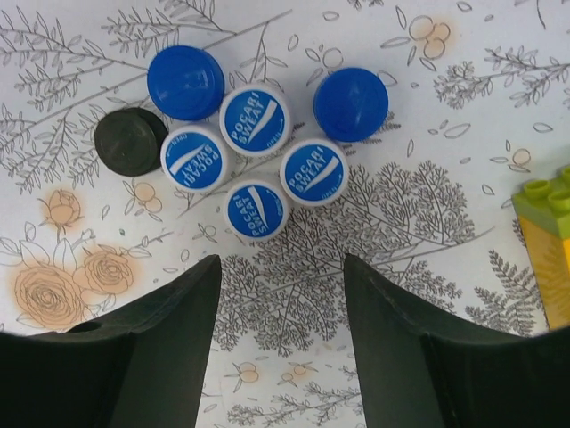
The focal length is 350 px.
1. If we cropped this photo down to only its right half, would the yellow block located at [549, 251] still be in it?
yes
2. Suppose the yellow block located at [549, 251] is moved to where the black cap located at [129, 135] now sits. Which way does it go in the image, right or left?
left
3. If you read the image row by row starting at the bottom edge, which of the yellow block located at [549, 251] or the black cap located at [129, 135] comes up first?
the yellow block
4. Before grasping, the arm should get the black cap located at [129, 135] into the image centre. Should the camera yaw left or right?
left
